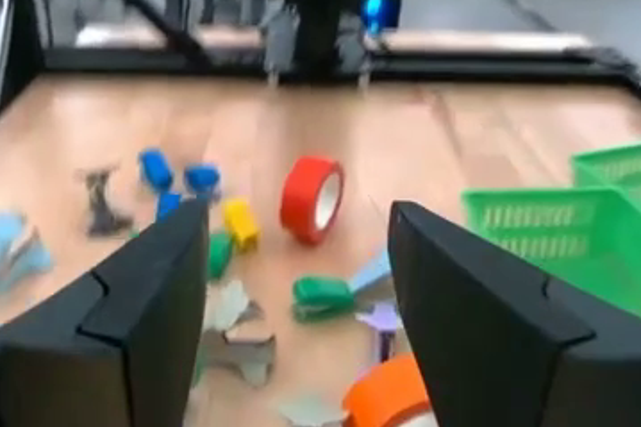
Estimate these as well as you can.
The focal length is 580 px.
### How far off is the blue roll at (152, 159) from the hand's fingertips?
16 inches

### does the tool need to go right to center on the orange tape roll at (315, 183)
(yes/no)
yes

### Please report the distance between the lens and the orange tape roll at (315, 183).
16 inches

